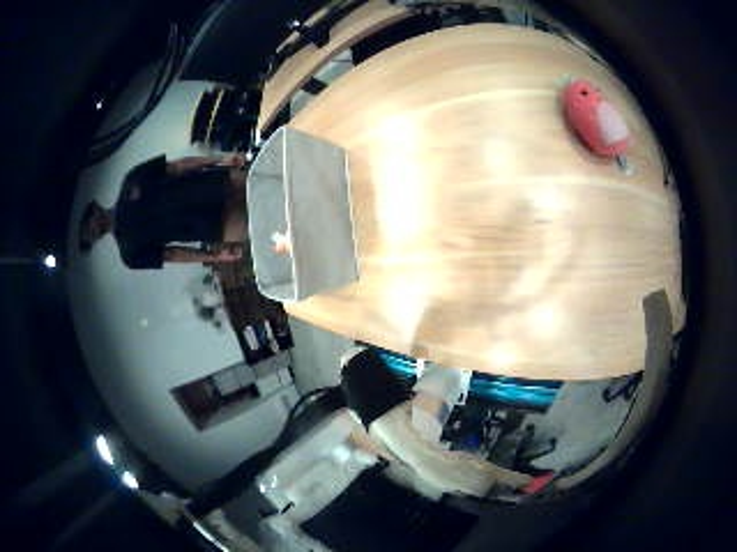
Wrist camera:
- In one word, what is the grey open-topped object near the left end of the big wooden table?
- Bin
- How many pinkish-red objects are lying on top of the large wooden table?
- There is one pinkish-red object on it.
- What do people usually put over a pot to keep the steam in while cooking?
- A lid
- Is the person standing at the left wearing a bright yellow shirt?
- No, it's dark.
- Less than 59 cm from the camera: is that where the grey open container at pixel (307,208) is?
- yes
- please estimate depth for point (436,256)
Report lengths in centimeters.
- 28.0 cm from the camera.
